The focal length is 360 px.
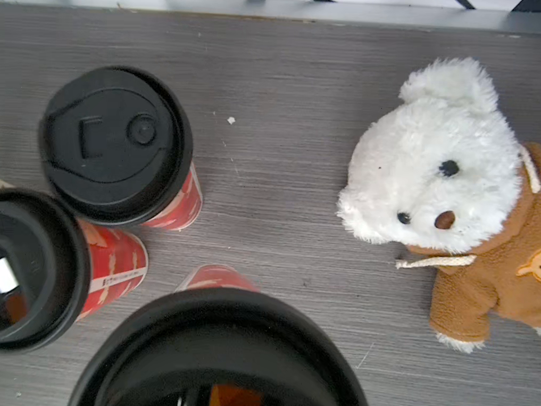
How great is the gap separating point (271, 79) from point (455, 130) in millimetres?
193

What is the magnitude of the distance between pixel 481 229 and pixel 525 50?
232 mm

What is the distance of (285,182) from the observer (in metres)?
0.38

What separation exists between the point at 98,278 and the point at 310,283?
213mm

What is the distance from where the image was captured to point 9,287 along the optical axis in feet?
0.57

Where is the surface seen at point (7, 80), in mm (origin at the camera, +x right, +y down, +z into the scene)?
(-302, -130, 383)

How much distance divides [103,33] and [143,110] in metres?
0.28

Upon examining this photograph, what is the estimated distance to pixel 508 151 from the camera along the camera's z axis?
29.1 centimetres

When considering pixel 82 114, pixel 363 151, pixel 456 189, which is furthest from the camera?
pixel 363 151

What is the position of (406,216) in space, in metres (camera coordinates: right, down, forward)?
(0.106, 0.012, 0.307)

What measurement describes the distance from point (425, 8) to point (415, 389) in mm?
372

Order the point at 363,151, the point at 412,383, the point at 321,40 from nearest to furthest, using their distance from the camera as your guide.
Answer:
the point at 363,151, the point at 412,383, the point at 321,40

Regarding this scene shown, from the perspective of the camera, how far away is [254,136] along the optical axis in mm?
388

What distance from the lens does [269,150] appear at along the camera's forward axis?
0.39m

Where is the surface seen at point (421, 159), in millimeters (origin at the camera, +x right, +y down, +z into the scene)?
(109, -29, 288)

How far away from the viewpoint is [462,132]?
28.5 cm

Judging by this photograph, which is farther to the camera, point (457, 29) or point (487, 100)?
point (457, 29)

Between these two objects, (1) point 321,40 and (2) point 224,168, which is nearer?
(2) point 224,168

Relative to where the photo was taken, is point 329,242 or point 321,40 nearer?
point 329,242

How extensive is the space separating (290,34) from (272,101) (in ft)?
0.24

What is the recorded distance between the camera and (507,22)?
435 millimetres

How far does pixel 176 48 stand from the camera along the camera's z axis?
402 millimetres

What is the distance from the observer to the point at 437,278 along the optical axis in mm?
349
